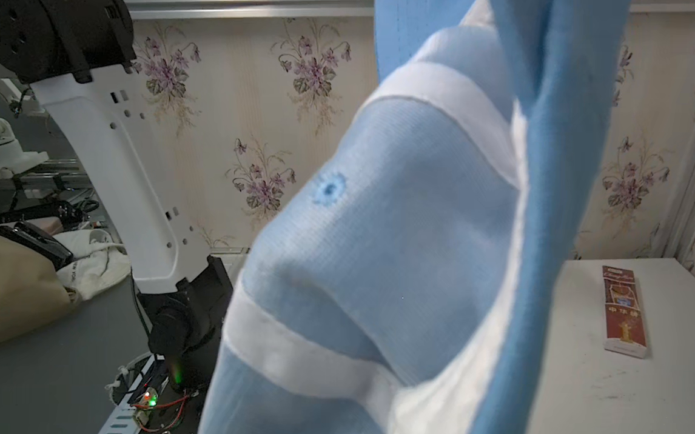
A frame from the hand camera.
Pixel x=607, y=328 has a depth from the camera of 55 centimeters.
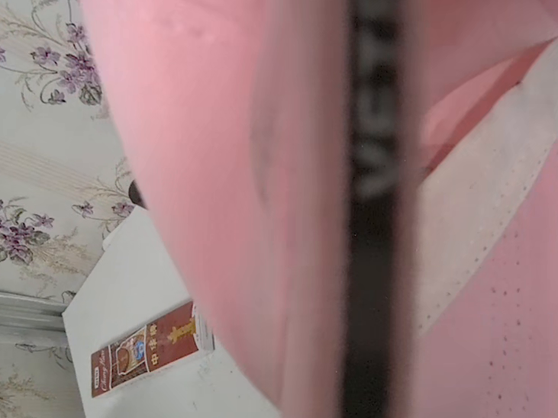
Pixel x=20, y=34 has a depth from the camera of 51 centimeters.
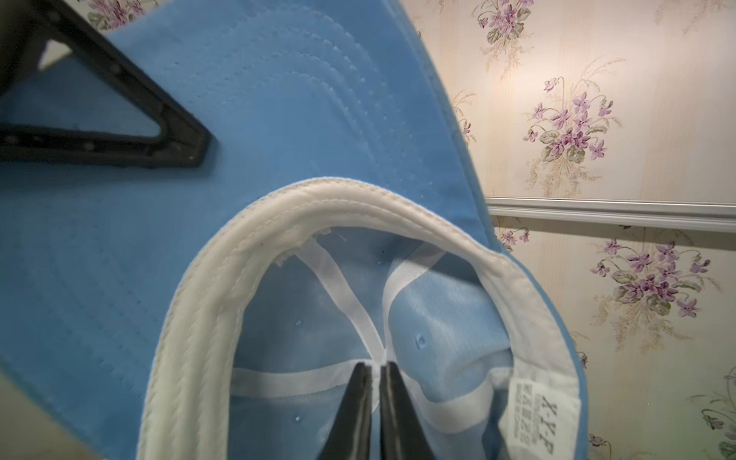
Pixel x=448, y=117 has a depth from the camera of 8 centimeters.
